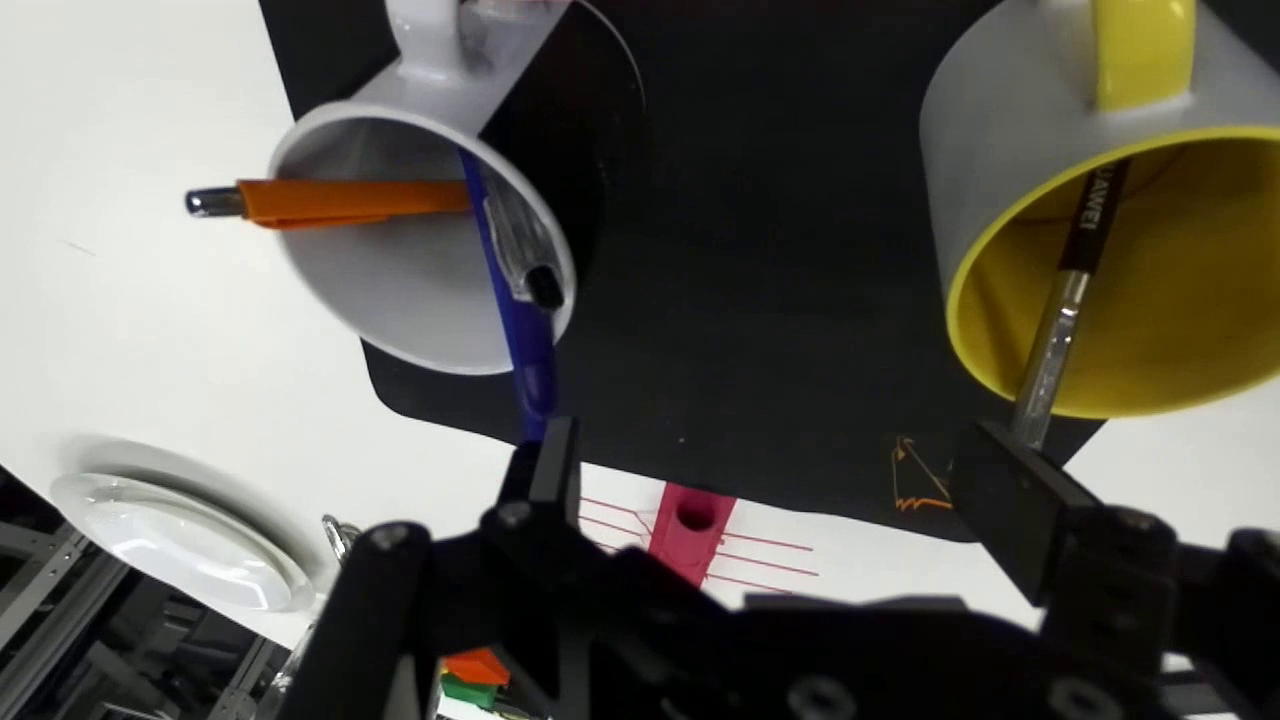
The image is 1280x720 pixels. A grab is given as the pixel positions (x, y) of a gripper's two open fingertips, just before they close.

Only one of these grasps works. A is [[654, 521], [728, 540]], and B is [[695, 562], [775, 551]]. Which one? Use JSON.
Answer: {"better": "A", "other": "slips"}

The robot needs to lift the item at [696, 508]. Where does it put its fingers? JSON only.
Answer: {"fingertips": [[649, 510], [734, 536]]}

